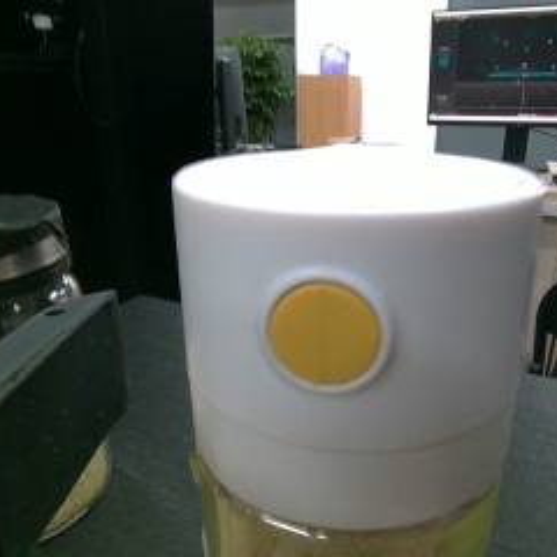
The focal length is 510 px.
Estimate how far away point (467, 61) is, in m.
1.601
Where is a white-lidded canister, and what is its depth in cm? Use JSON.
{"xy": [358, 247], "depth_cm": 5.8}
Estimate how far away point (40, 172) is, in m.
1.344
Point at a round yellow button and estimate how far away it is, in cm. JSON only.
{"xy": [323, 328], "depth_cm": 6.2}
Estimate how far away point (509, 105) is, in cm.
160.9
